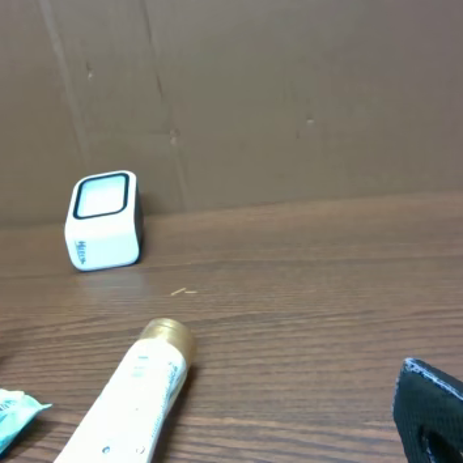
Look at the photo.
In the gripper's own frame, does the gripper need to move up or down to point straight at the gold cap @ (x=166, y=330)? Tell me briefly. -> Move down.
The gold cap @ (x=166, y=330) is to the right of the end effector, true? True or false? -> false
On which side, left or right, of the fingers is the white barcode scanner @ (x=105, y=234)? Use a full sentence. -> In the photo, the white barcode scanner @ (x=105, y=234) is found to the left of the gripper.
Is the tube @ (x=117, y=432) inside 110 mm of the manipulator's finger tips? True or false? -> false
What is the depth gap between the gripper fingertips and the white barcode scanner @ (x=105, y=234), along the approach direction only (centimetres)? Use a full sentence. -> Measured along the approach axis, the fingertips are short of the white barcode scanner @ (x=105, y=234) by 39.4 cm.
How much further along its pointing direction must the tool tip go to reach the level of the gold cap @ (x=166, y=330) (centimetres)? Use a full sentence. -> Along where the gripper points, the separation between its tips and the gold cap @ (x=166, y=330) is 20.3 cm.
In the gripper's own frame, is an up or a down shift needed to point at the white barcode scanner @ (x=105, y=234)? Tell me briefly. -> Shift down.
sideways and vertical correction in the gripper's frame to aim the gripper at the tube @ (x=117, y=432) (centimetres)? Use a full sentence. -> The gripper should go 4.5 cm to the left and 16.1 cm down.
